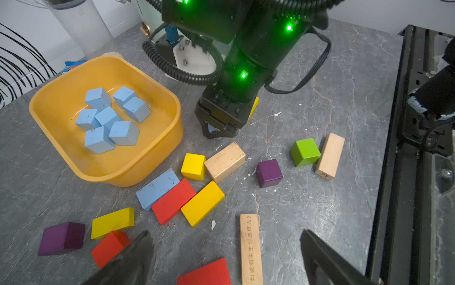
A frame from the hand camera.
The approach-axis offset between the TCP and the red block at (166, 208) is 3.9 inches.
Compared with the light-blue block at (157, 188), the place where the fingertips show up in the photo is lower.
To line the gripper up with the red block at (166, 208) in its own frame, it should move 3.3 inches left and 3.5 inches down.
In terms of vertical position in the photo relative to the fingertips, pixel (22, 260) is further down.
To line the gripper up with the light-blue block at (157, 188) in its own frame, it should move 4.1 inches left and 3.0 inches down.
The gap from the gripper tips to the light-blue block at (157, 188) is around 7.0 inches.
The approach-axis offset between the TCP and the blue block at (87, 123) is 8.0 inches.
